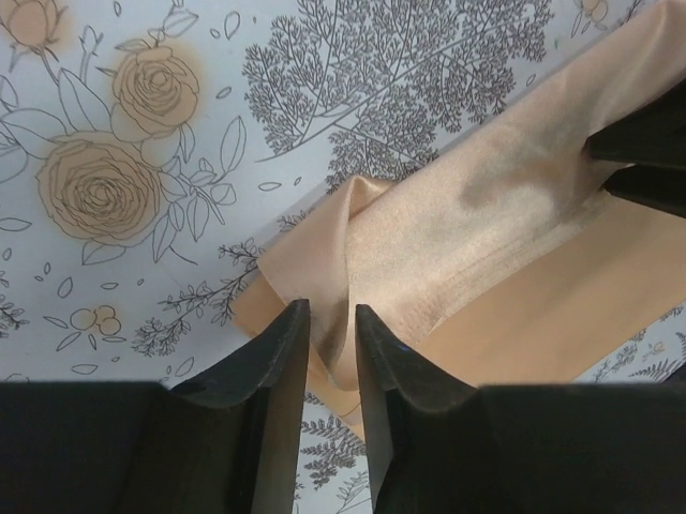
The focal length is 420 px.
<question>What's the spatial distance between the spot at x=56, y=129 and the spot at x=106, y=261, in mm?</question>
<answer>49 mm</answer>
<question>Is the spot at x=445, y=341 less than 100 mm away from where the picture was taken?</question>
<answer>no</answer>
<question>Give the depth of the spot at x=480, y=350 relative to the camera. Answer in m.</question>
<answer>0.229 m</answer>
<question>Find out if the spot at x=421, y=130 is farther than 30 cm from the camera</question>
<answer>no</answer>
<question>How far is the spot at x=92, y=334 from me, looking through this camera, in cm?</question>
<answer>16.5 cm</answer>
